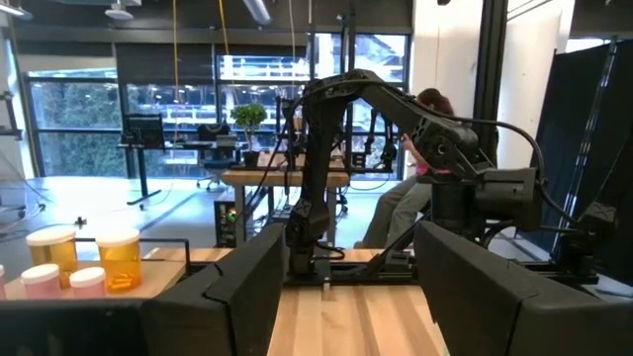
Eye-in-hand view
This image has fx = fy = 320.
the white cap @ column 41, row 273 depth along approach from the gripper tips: 15 centimetres
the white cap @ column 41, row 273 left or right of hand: left
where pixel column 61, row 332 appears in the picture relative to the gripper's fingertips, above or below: below
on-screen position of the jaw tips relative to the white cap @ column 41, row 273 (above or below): above
